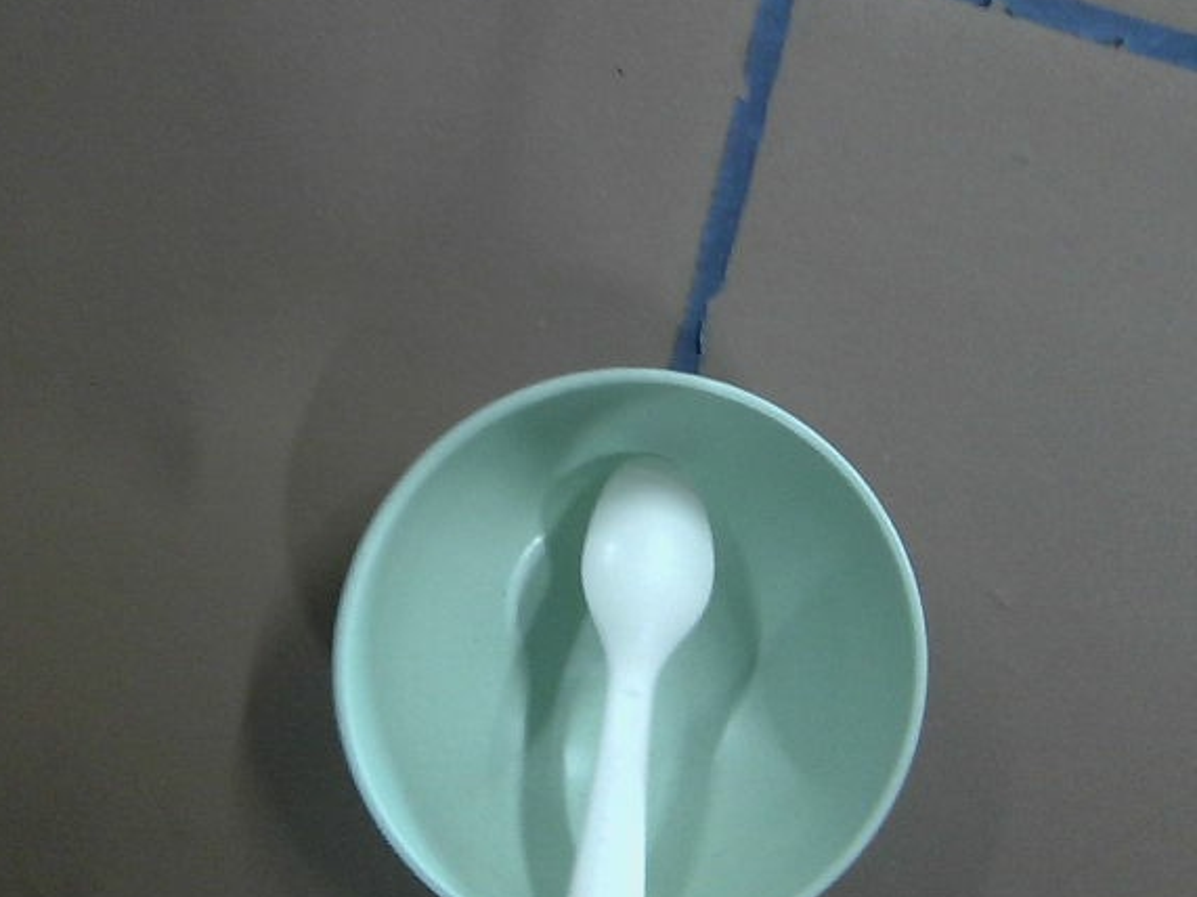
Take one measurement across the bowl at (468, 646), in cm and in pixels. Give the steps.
Actual size: about 13.6 cm
Edge pixels: (336, 646), (925, 646)
Apparent size = 925 - 336 = 589 px
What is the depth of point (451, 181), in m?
0.266
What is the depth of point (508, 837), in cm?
25.2
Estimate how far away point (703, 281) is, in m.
0.272
